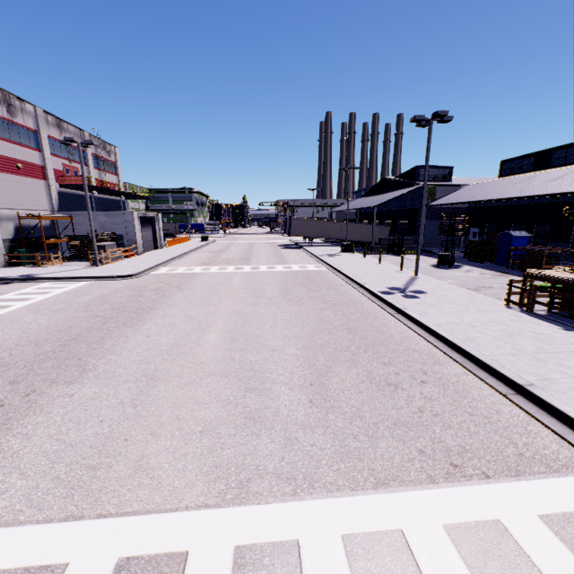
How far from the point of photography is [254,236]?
7588 cm

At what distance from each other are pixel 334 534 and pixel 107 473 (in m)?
3.71

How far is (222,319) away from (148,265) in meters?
16.8

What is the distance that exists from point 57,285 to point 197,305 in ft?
37.7

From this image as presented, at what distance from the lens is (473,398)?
666cm

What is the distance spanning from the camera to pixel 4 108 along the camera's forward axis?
25.0 meters

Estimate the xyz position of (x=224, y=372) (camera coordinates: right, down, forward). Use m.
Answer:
(-1.71, 2.35, 7.87)

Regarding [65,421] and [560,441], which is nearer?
[560,441]

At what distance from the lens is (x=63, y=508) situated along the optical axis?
4.16 m

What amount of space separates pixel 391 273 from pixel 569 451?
1613cm

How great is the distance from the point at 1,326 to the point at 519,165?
4536 centimetres

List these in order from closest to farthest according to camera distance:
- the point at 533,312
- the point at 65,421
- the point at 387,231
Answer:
the point at 65,421 < the point at 533,312 < the point at 387,231

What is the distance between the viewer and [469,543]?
3.68 metres

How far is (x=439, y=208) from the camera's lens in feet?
117

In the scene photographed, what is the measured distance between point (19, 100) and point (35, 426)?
35.0 m

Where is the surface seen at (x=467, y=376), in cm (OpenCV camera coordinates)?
(480, 237, 762)

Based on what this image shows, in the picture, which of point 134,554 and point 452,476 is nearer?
point 134,554

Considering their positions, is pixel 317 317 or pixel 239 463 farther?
pixel 317 317

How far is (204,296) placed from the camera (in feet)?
51.9

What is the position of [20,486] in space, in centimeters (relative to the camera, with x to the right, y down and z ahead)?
(-420, 314, 452)

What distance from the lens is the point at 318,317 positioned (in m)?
12.3

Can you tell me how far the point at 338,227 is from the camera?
43.2 metres

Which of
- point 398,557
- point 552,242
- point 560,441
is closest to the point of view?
point 398,557
